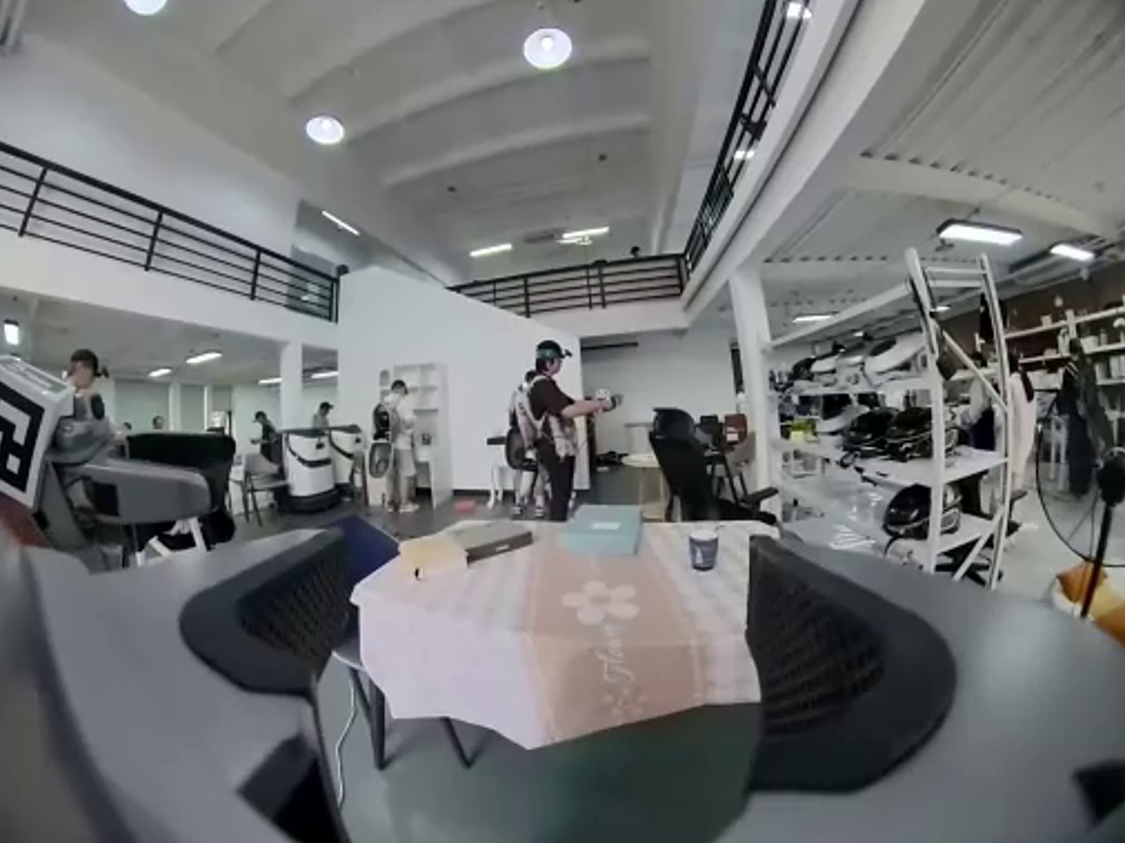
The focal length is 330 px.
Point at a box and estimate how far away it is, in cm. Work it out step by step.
Position in the image: (603, 526)
Endpoints: (565, 530), (641, 530)
Size in pixels = 641 - 565 = 76 px
Actual size ≈ 23.6 cm
Depth = focal length * actual size / size in pixels = 330 * 23.6 / 76 = 102.5 cm
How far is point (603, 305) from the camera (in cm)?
571.5
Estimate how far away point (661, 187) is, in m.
6.090
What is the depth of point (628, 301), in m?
5.676
